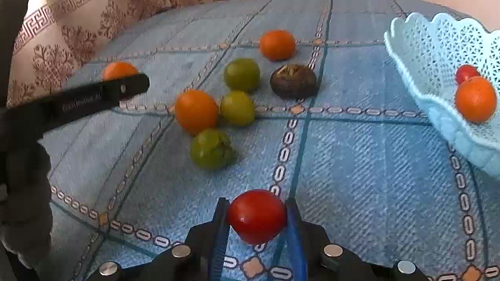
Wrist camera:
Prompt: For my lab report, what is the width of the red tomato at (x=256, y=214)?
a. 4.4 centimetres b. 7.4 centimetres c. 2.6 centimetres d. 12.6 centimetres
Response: c

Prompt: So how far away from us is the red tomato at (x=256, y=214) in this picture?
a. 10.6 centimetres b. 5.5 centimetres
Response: a

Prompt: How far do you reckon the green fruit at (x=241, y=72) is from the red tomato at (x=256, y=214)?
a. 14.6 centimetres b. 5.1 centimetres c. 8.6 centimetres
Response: a

